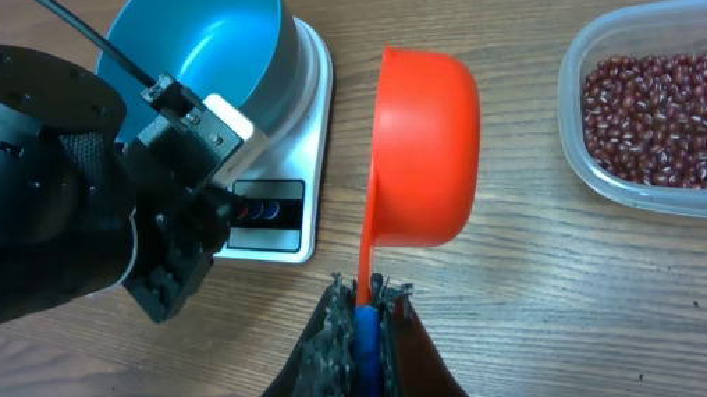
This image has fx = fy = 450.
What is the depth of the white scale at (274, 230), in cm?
37.5
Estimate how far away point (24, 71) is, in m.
0.171
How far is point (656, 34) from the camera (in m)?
0.266
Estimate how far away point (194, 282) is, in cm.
26.5
